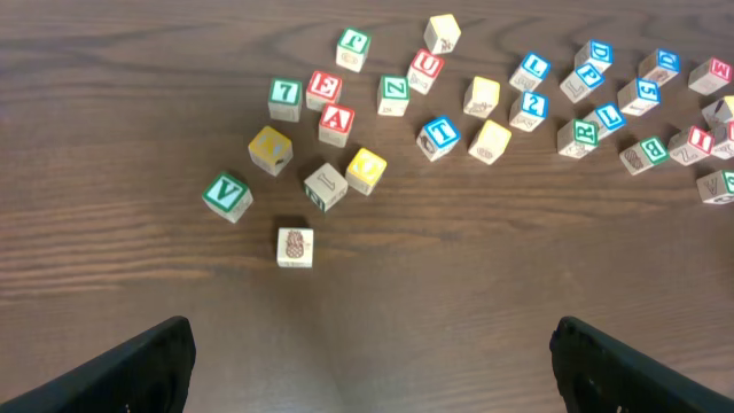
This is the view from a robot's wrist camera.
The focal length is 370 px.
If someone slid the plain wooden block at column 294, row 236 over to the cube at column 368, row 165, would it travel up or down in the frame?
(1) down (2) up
2
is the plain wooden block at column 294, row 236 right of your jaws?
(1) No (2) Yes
1
